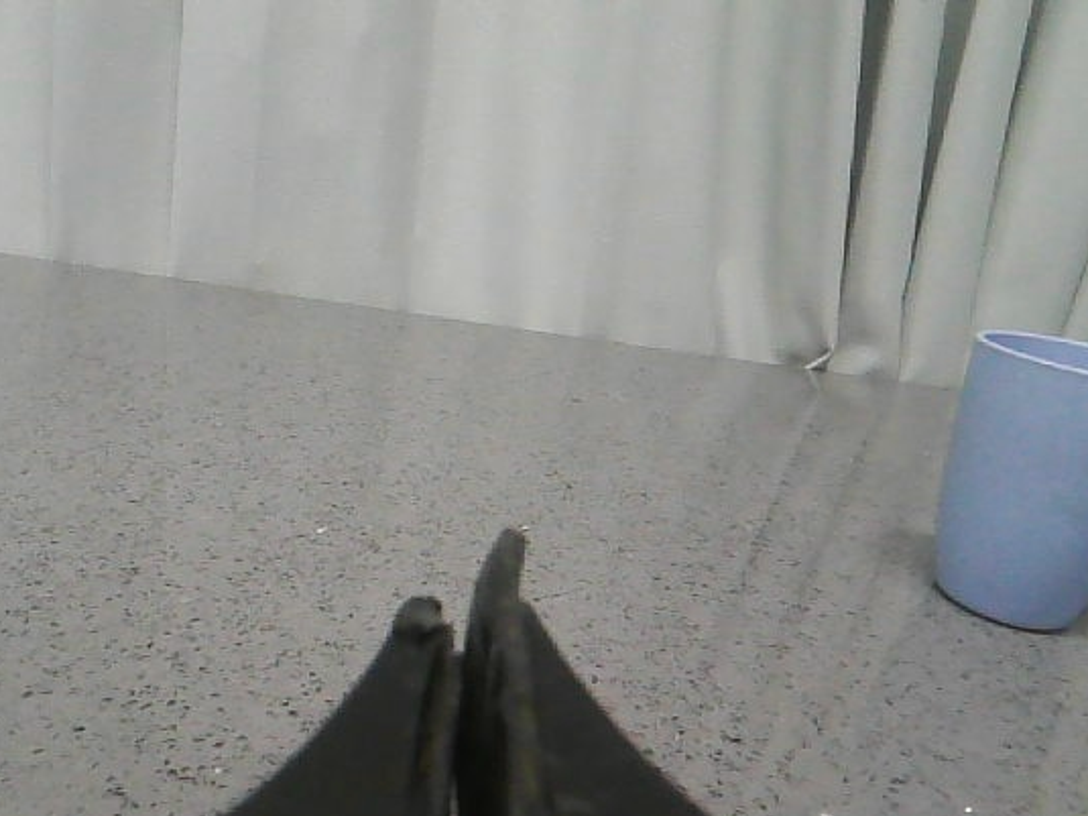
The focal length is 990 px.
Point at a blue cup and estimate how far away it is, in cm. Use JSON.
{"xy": [1034, 487], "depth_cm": 37.2}
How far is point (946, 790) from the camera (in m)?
0.286
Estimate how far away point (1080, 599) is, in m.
0.389
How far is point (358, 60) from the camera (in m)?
0.719
